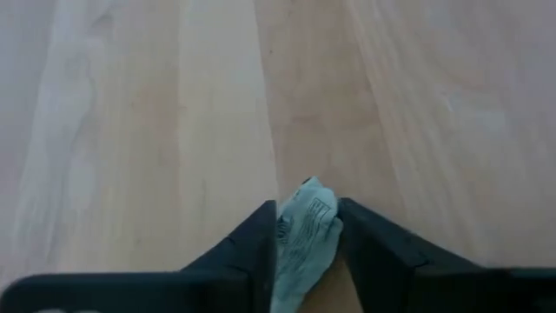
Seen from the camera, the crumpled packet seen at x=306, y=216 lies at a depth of 0.091 m.
